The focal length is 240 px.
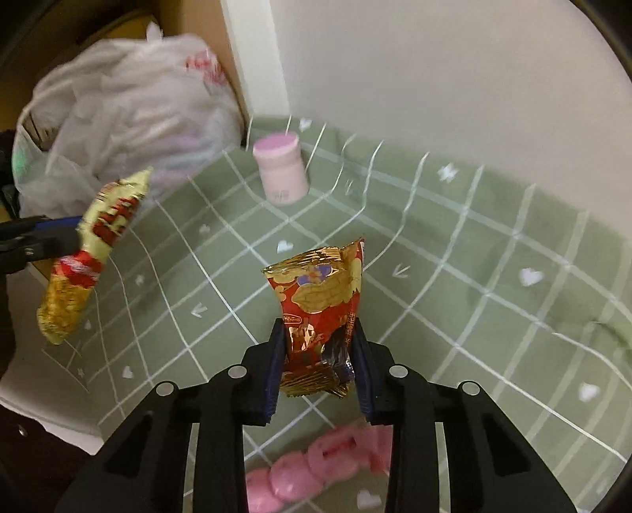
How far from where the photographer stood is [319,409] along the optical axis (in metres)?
0.14

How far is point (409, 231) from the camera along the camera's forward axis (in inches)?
8.38

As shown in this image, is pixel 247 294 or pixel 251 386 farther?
pixel 247 294

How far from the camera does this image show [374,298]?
191 millimetres

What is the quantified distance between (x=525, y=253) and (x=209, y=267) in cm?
28.5

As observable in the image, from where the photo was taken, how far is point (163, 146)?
18.0 cm

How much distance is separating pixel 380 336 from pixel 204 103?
25.9cm

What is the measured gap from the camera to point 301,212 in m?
0.27

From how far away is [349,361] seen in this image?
0.10m

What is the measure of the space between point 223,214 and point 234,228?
0.076 ft

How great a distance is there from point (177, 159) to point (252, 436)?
25.0 centimetres

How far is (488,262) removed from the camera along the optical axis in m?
0.16

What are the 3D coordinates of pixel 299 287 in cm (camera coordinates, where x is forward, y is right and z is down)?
(11.5, -0.8, 1.1)

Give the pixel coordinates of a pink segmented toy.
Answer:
(312, 466)

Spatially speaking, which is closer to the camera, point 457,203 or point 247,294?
point 457,203

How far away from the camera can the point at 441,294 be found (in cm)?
18.2

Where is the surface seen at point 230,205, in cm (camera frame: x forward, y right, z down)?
(26.5, -10.0, -6.8)

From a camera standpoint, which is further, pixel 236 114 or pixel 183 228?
pixel 183 228
